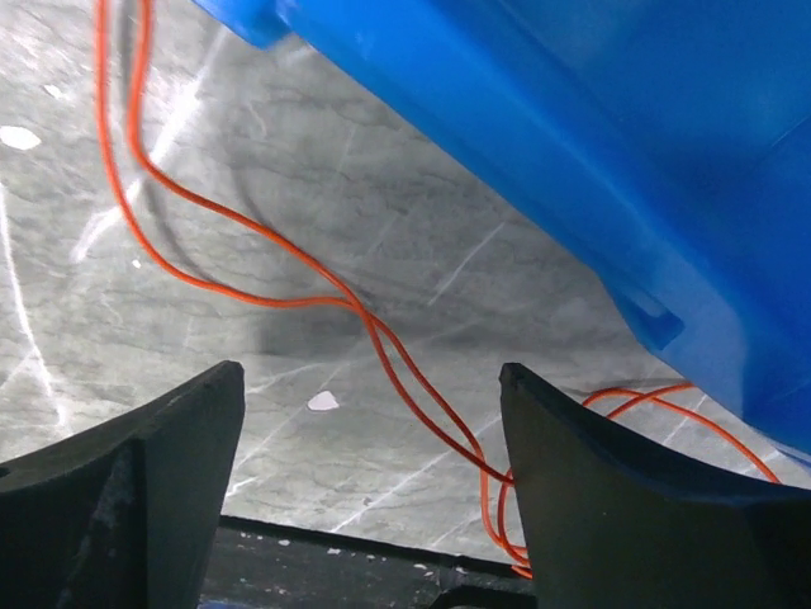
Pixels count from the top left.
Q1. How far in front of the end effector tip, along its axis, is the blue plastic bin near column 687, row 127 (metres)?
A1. Approx. 0.025 metres.

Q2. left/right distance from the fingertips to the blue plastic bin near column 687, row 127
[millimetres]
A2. 71 millimetres to the right, more or less.

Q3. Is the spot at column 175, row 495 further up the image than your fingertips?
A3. No.

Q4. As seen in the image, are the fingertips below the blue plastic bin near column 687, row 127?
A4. Yes.

